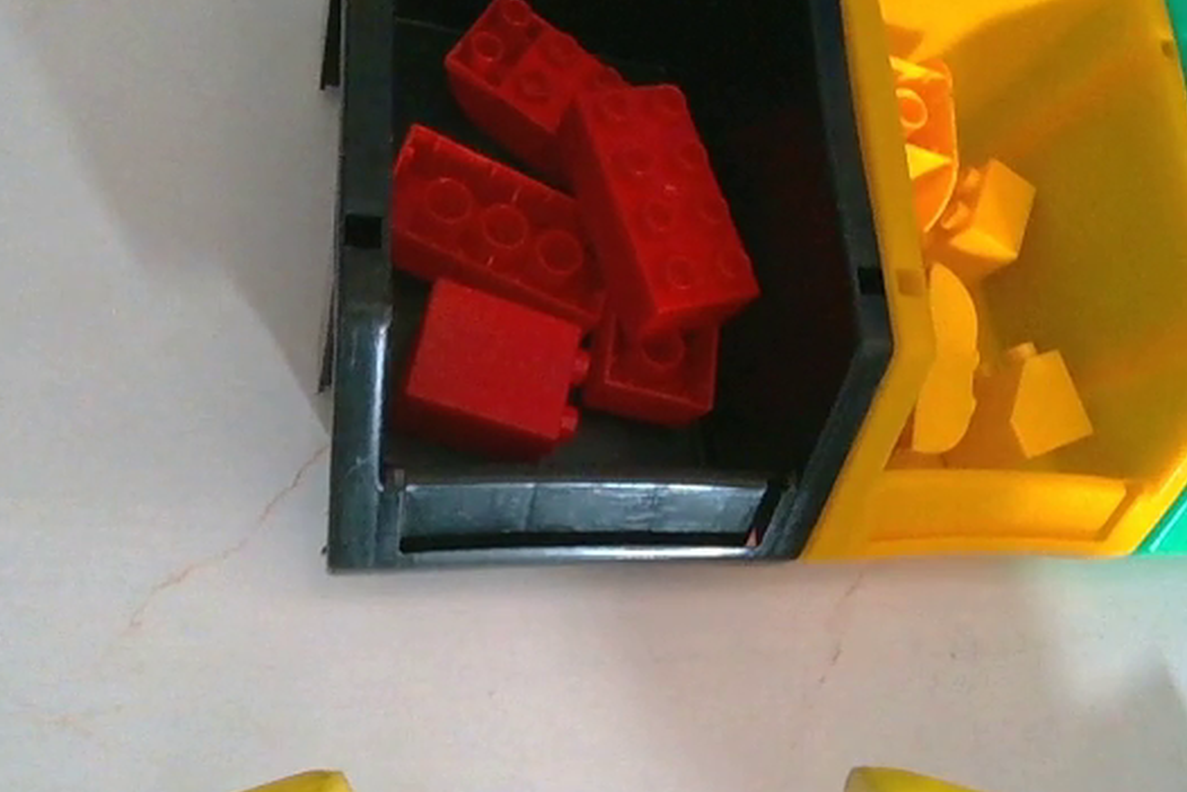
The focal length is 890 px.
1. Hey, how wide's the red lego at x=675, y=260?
3.5 cm
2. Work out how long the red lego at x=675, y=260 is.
6.4 cm
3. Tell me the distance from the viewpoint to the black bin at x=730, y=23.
25.2 cm
